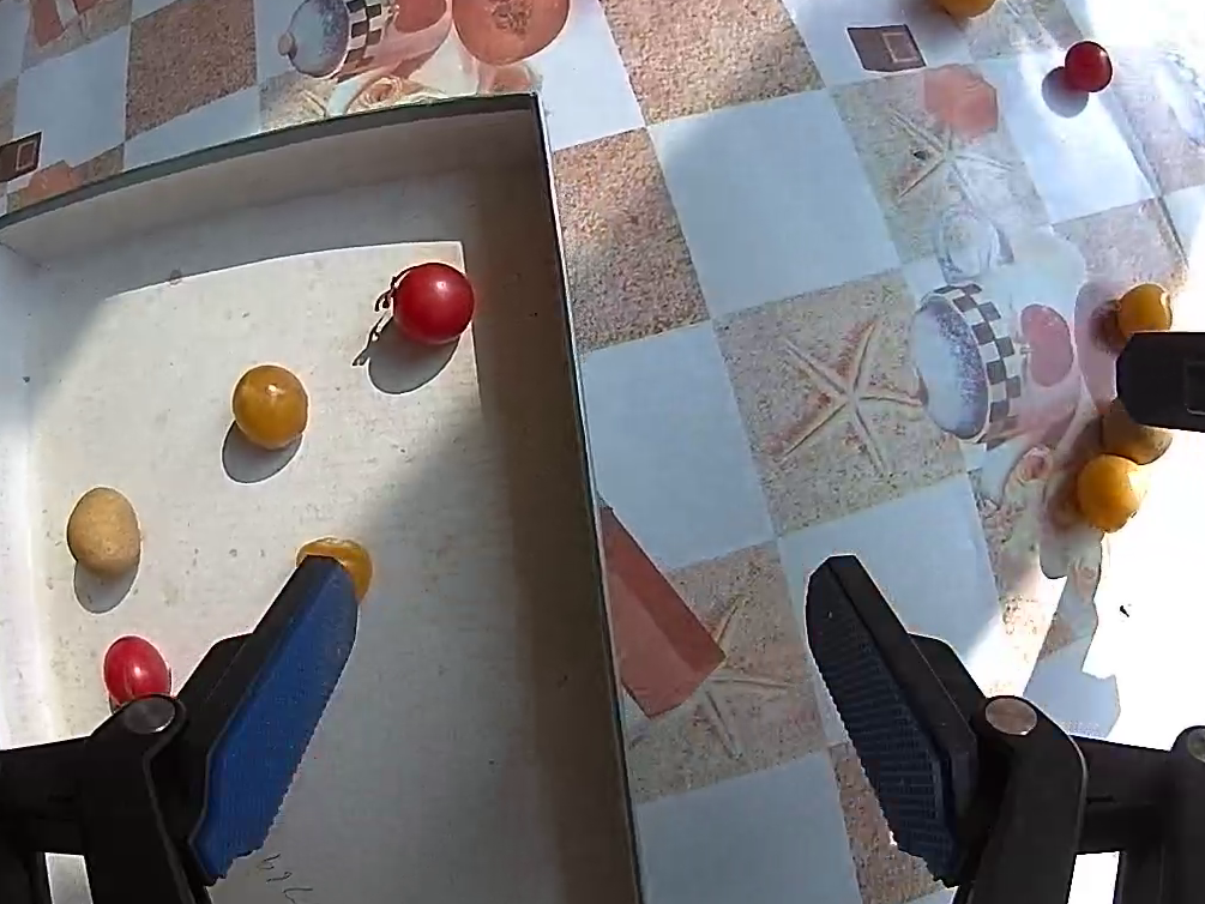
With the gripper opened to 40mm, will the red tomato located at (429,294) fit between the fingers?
yes
